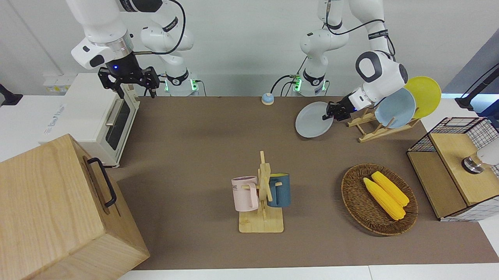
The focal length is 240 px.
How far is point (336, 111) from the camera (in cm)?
101.1
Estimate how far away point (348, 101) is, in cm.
94.9
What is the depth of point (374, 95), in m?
0.877
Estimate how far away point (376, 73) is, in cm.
83.9
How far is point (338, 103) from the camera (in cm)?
98.9
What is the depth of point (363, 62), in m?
0.864
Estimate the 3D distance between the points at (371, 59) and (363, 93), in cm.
12.3
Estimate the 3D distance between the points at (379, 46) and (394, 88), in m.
0.206
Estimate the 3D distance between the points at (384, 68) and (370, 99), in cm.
11.8
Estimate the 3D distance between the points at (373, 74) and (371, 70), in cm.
1.4
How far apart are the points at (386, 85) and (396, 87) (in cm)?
3.2
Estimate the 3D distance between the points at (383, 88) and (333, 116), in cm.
24.2
